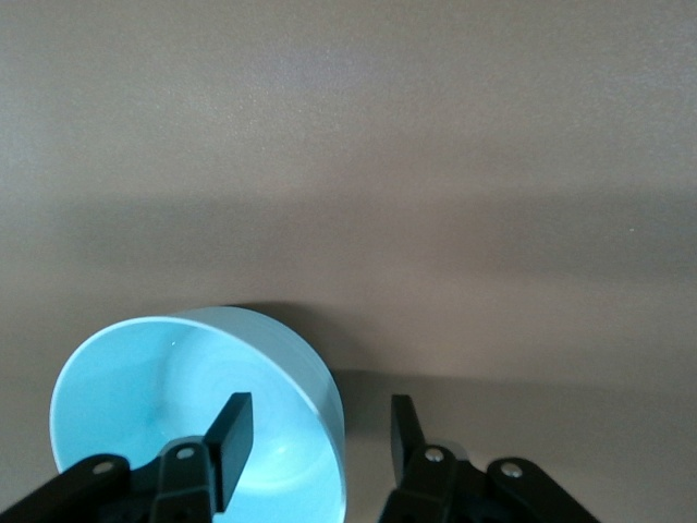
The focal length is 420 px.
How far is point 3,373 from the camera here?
0.731ft

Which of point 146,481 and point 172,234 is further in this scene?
point 172,234

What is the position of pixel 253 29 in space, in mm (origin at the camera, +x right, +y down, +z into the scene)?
(-37, -88, 158)

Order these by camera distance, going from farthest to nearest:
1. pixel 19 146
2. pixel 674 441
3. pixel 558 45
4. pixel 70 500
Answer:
pixel 19 146, pixel 674 441, pixel 558 45, pixel 70 500

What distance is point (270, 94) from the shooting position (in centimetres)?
16.2

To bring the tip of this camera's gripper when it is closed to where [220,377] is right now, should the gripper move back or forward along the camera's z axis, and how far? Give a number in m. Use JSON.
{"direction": "forward", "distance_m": 0.031}

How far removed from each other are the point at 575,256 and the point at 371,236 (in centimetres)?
7.5

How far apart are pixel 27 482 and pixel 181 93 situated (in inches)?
9.26

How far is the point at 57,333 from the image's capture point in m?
0.210

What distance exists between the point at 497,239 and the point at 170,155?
13.6 cm

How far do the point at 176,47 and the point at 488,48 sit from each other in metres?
0.118

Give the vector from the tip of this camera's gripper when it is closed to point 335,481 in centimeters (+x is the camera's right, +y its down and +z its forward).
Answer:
(0.5, 2.9, 0.8)

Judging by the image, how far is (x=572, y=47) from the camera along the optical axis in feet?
0.455

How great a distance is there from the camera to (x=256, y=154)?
0.168 meters

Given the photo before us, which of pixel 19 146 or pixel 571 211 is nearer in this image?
pixel 571 211

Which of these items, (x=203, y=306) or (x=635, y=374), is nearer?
(x=635, y=374)

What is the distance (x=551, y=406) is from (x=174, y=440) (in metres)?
0.139

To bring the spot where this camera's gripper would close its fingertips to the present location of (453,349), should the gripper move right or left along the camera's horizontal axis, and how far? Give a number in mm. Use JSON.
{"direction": "right", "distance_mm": 52}

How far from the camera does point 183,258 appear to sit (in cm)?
18.5

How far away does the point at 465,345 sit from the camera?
16.9cm

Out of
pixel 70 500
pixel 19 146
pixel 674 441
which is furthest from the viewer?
pixel 19 146

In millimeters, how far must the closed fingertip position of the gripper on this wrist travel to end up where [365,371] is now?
27

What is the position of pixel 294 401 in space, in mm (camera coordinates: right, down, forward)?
(-25, 62, 189)

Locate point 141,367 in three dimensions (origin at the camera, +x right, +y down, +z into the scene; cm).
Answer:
(-9.5, 4.7, 18.8)

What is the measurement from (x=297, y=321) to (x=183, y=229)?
64mm

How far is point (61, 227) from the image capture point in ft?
0.639

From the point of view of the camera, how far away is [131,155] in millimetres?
179
